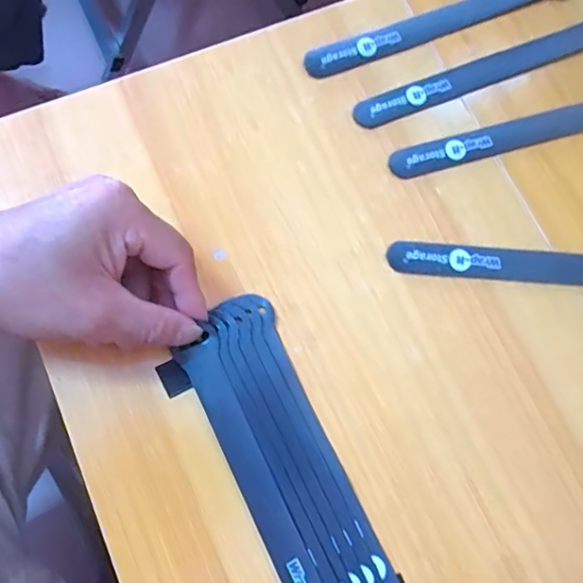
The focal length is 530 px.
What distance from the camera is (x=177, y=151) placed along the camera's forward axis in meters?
0.316

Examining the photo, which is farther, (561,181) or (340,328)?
(561,181)

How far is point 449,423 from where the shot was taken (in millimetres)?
294

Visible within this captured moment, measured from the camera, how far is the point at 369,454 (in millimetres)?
287

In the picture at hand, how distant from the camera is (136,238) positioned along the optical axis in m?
0.239

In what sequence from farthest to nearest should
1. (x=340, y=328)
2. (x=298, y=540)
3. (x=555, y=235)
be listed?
(x=555, y=235)
(x=340, y=328)
(x=298, y=540)

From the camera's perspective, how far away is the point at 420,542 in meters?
0.278

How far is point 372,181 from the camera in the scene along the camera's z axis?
329 millimetres

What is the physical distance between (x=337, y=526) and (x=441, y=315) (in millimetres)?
131

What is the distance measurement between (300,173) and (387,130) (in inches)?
2.67

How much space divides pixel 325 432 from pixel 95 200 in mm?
169

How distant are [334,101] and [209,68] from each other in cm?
8.2

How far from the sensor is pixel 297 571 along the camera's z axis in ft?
0.867

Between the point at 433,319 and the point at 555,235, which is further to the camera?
the point at 555,235

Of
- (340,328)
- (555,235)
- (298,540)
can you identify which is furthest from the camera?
(555,235)

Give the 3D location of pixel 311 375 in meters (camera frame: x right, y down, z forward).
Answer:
(0.011, 0.047, 0.296)

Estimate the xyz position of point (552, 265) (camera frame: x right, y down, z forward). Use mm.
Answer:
(154, -15, 325)

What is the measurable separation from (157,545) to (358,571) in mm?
104

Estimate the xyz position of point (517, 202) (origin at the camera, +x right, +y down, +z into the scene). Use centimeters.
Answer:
(13.9, -5.5, 33.6)

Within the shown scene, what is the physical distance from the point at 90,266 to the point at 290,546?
0.562 feet

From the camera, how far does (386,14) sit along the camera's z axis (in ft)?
1.230

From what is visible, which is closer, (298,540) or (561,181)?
(298,540)

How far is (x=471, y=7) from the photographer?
367 mm
